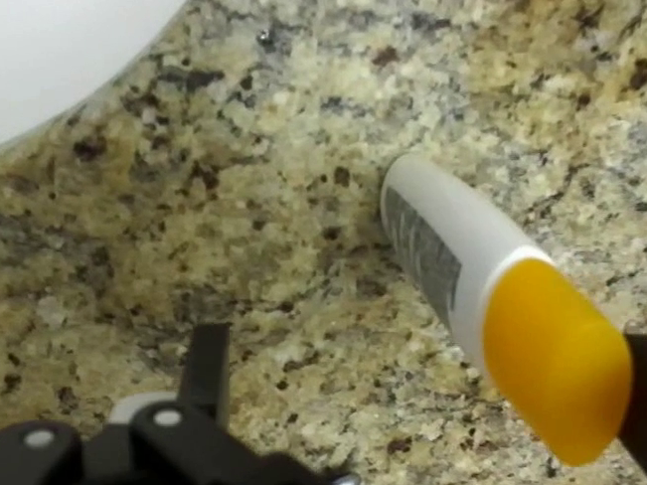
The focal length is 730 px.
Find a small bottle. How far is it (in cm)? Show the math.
Pixel: (529, 329)
Edge pixels: (458, 343), (551, 259)
Size in pixels = √((551 - 458)² + (343 - 259)²) = 125 px
Real size ≈ 3.0 cm
Depth = focal length × real size / size in pixels = 730 × 3.0 / 125 = 17.5 cm
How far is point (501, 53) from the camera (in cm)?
23.7
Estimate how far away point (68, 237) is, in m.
0.232
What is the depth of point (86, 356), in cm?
25.2
